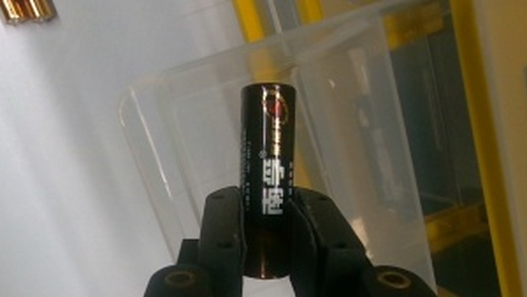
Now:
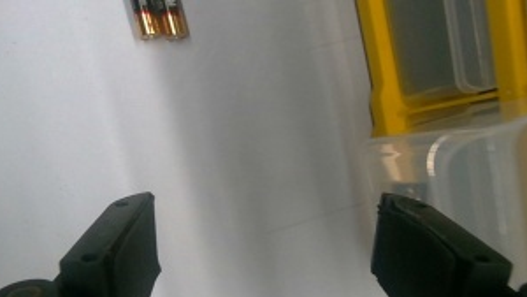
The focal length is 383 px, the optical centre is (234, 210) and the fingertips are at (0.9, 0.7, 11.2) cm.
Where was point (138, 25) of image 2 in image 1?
[1, 10]
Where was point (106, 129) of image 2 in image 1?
out of view
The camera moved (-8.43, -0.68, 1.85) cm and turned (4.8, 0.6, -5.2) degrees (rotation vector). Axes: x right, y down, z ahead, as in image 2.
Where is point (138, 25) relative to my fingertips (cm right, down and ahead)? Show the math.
In image 1: (1, 10)
Lens distortion: small
Without the rotation = (1, 10) rotated by (-4.8, -0.6, 5.2) degrees = (22, 29)
Parallax in x = 22 − 138 = -116 px
Pixels from centre = 22 − 234 = -212 px
Depth = (focal length × move right − pixels from centre × move ahead) ÷ parallax = (383 × (-8.43) − (-212) × 1.85) ÷ (-116) = (-3228.69 − (-392.2)) ÷ (-116) = -2836.49 ÷ (-116) = 24.5 cm
Right of the camera = (x − centre x) × depth ÷ focal length = (138 − 234) × 24.5 ÷ 383 = -6.1 cm
Down from the camera = (y − centre y) × depth ÷ focal length = (25 − 210) × 24.5 ÷ 383 = -11.8 cm
From the fingertips = (right, down, depth) − fingertips = (-6.1, -11.8, 24.5) − (0.9, 0.7, 11.2) = (-7.0, -12.5, 13.3) cm
Between the fingers? no
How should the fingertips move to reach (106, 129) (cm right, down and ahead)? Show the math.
In image 1: out of view, so can't triangulate
Depth ≈ 25.6 cm
Right of the camera = (x − centre x) × depth ÷ focal length = (106 − 234) × 25.6 ÷ 383 = -8.6 cm
Down from the camera = (y − centre y) × depth ÷ focal length = (129 − 210) × 25.6 ÷ 383 = -5.4 cm
From the fingertips = (right, down, depth) − fingertips = (-8.6, -5.4, 25.6) − (0.9, 0.7, 11.2) = (-9.5, -6.1, 14.4) cm
Between the fingers? no
